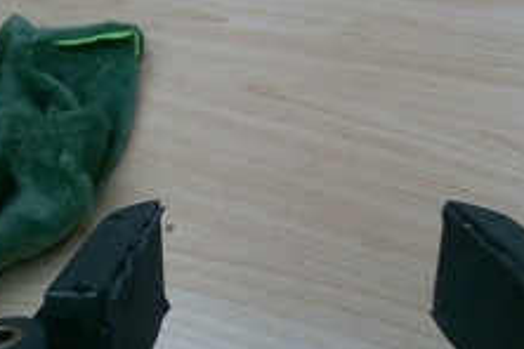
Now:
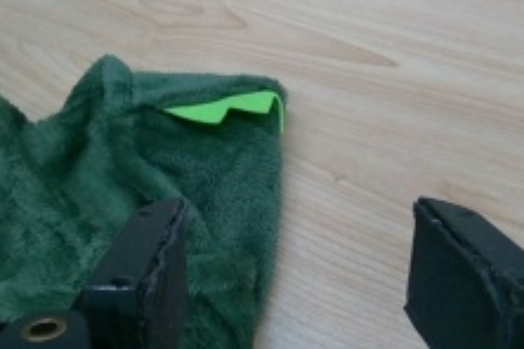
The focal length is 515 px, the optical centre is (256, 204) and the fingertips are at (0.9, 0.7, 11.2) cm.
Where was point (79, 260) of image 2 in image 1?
out of view
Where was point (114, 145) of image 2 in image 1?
[16, 63]
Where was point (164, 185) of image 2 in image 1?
[49, 78]
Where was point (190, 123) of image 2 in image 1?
[70, 47]
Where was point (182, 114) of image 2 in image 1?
[66, 43]
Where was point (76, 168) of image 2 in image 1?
out of view
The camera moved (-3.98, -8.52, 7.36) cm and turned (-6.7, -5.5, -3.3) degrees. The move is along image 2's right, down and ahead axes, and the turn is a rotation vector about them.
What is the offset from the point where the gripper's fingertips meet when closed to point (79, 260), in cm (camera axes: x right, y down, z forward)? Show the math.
Match in image 1: out of view, so can't triangulate
Depth by eye ≈ 16.0 cm
Right of the camera = (x - centre x) × depth / focal length = (79 - 256) × 16.0 / 515 = -5.5 cm
Down from the camera = (y - centre y) × depth / focal length = (260 - 204) × 16.0 / 515 = 1.7 cm
Offset = (right, down, depth) - fingertips = (-5.5, 1.7, 16.0) - (0.9, 0.7, 11.2) = (-6.4, 1.0, 4.8) cm
Between the fingers? no
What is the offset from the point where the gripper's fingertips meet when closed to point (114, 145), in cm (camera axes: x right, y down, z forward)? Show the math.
Match in image 1: (16, 63)
Lens distortion: small
Corrected for the turn = (16, 63) rotated by (6.7, 5.5, 3.3) degrees = (76, -10)
Shift in y = -10 - 145 = -155 px
Pixels from centre = -10 - 204 = -214 px
Depth = (focal length × move down - pixels from centre × move ahead) / shift = (515 × (-8.52) - (-214) × 7.36) / (-155) = (-4387.8 - (-1575.04)) / (-155) = -2812.76 / (-155) = 18.1 cm
Right of the camera = (x - centre x) × depth / focal length = (114 - 256) × 18.1 / 515 = -5.0 cm
Down from the camera = (y - centre y) × depth / focal length = (145 - 204) × 18.1 / 515 = -2.1 cm
Offset = (right, down, depth) - fingertips = (-5.0, -2.1, 18.1) - (0.9, 0.7, 11.2) = (-5.9, -2.8, 6.9) cm
Between the fingers? no
